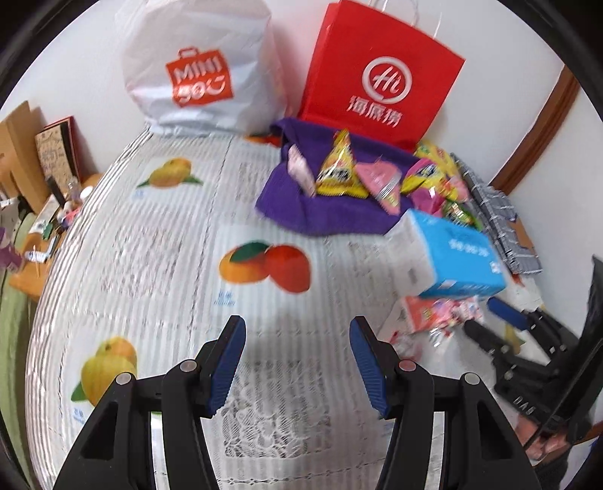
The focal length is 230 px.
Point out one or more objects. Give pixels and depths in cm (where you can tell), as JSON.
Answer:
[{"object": "pink Lotso snack packet", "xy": [437, 315], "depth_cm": 17.8}, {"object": "fruit-print tablecloth", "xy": [158, 245], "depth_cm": 19.0}, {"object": "blue tissue pack", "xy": [452, 256], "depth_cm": 18.9}, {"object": "white Miniso bag", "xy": [200, 72]}, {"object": "purple cloth", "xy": [302, 211], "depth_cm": 20.7}, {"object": "red paper bag", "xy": [381, 72], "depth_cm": 25.2}]

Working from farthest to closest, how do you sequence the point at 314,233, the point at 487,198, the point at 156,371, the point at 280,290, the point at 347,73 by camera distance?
the point at 487,198, the point at 347,73, the point at 314,233, the point at 280,290, the point at 156,371

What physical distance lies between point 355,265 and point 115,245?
24.4cm

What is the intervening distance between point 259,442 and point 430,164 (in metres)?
0.392

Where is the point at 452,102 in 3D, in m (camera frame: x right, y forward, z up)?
(0.362, 0.351, 0.372)

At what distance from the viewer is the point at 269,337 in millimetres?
170

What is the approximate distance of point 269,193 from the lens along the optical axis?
0.208 meters

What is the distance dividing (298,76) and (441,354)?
0.491m

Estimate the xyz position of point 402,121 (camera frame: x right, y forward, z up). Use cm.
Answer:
(18.4, 32.2, 24.5)

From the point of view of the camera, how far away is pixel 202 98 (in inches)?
9.68

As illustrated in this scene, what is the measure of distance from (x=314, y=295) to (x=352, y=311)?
37 millimetres

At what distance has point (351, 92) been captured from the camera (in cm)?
28.9

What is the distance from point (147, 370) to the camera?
0.130 m

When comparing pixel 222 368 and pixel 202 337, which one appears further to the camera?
pixel 202 337

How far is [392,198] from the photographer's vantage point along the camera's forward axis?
0.258 meters

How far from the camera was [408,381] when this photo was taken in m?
0.065

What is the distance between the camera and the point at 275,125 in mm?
307

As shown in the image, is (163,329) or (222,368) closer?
(222,368)
